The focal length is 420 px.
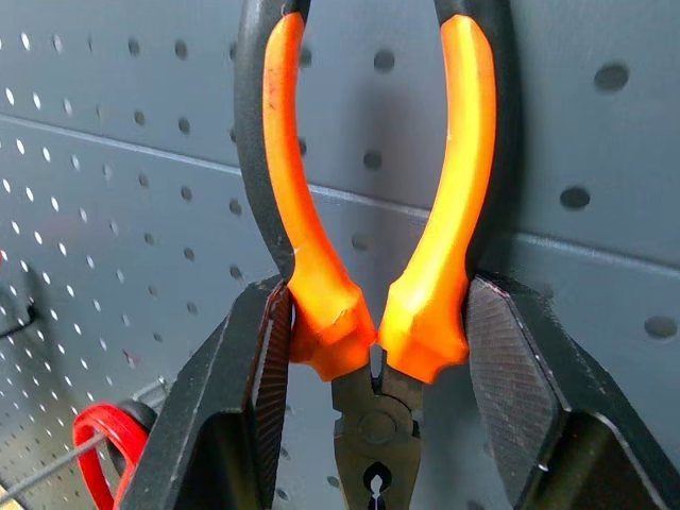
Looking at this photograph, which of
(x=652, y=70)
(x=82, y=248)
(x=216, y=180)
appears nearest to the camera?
(x=652, y=70)

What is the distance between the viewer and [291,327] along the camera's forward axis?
0.088m

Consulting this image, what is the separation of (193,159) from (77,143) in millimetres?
72

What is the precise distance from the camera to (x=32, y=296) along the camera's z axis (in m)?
0.247

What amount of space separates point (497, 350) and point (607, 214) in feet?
0.156

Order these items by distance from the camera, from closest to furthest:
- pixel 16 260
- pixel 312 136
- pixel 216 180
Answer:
pixel 312 136
pixel 216 180
pixel 16 260

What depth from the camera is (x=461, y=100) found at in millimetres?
79

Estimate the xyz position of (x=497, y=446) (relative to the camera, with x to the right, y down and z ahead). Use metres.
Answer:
(0.030, 0.036, 0.075)

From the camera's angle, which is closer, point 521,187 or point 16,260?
point 521,187

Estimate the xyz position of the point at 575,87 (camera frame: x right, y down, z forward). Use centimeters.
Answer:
(5.3, -3.6, 9.0)

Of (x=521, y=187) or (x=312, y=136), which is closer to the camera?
(x=521, y=187)

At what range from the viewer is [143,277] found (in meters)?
0.188

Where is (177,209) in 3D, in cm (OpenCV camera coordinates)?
(-6.1, -1.6, 16.4)

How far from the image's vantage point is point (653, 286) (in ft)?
0.317

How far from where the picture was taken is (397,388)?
3.64 inches

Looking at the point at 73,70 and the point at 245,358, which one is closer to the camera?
the point at 245,358

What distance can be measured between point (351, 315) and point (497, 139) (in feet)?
0.147

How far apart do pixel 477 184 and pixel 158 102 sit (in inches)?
4.91

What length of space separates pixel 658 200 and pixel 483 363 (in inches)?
2.12

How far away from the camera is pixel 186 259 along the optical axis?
17.0 centimetres

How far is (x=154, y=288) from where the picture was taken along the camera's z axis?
18.6cm

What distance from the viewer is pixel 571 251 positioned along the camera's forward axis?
0.103 metres

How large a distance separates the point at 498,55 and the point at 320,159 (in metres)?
0.063
